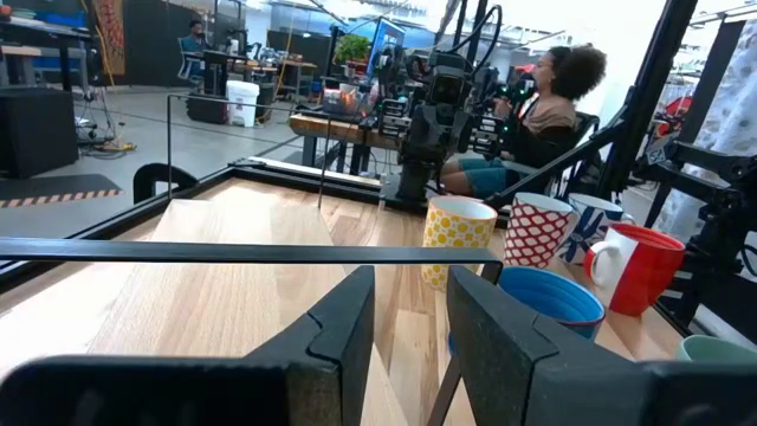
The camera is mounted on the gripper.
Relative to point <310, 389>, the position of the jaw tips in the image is higher.
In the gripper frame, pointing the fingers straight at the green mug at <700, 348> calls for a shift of 23 cm to the right and 14 cm down.
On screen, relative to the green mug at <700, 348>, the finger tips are higher.
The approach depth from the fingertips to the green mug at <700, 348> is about 14 cm.
